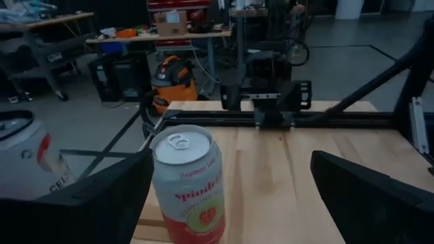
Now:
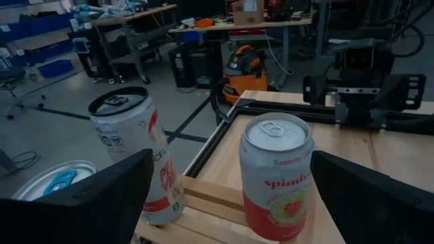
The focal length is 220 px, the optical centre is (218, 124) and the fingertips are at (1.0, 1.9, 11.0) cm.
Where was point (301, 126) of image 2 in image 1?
[206, 135]
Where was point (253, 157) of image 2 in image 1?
[161, 173]
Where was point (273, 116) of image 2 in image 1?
[181, 129]
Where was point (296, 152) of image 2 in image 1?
[201, 161]
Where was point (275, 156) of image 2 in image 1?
[181, 169]
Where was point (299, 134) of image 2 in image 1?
[204, 144]
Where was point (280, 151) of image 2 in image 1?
[185, 163]
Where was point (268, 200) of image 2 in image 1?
[182, 213]
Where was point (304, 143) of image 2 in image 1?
[208, 152]
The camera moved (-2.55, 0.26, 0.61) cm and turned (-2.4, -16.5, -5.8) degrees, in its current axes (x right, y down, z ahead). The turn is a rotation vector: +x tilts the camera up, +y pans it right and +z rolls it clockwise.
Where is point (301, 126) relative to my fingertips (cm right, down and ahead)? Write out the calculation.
Match in image 1: (206, 135)
Lens distortion: small
Corrected for the turn = (206, 135) rotated by (2.4, 16.5, 5.8) degrees = (270, 128)
Shift in x = 270 - 301 = -31 px
Pixels from centre = 270 - 218 = 52 px
Depth = (focal length * move right - pixels from centre * move ahead) / shift = (220 * (-2.55) - 52 * 0.61) / (-31) = (-561 - 31.72) / (-31) = -592.72 / (-31) = 19.1 cm
Right of the camera = (x - centre x) * depth / focal length = (301 - 218) * 19.1 / 220 = 7.2 cm
Down from the camera = (y - centre y) * depth / focal length = (126 - 124) * 19.1 / 220 = 0.2 cm
Offset = (right, down, depth) - fingertips = (7.2, 0.2, 19.1) - (1.0, 1.9, 11.0) = (6.2, -1.7, 8.1) cm
Between the fingers? no
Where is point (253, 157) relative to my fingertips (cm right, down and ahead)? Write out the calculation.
Match in image 1: (161, 173)
Lens distortion: small
Corrected for the turn = (161, 173) rotated by (2.4, 16.5, 5.8) degrees = (222, 159)
Shift in x = 222 - 253 = -31 px
Pixels from centre = 222 - 218 = 4 px
Depth = (focal length * move right - pixels from centre * move ahead) / shift = (220 * (-2.55) - 4 * 0.61) / (-31) = (-561 - 2.44) / (-31) = -563.44 / (-31) = 18.2 cm
Right of the camera = (x - centre x) * depth / focal length = (253 - 218) * 18.2 / 220 = 2.9 cm
Down from the camera = (y - centre y) * depth / focal length = (157 - 124) * 18.2 / 220 = 2.7 cm
Offset = (right, down, depth) - fingertips = (2.9, 2.7, 18.2) - (1.0, 1.9, 11.0) = (1.9, 0.8, 7.2) cm
Between the fingers? no
